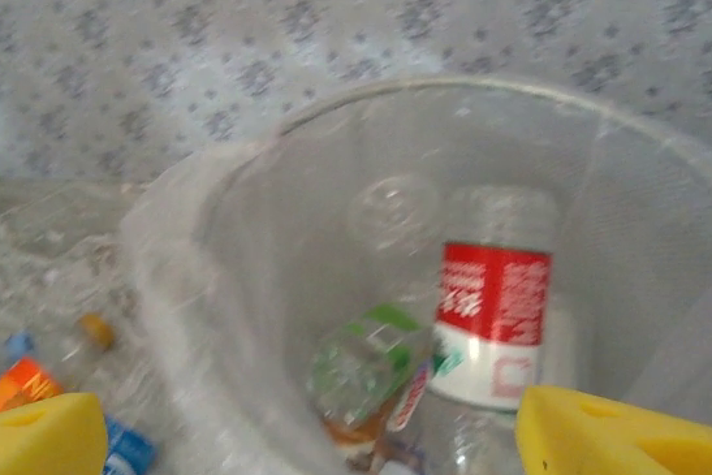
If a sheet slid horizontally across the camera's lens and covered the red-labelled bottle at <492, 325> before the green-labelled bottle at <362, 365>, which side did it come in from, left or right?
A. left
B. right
B.
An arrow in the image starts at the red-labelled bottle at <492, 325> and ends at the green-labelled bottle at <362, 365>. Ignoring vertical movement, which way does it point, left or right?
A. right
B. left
B.
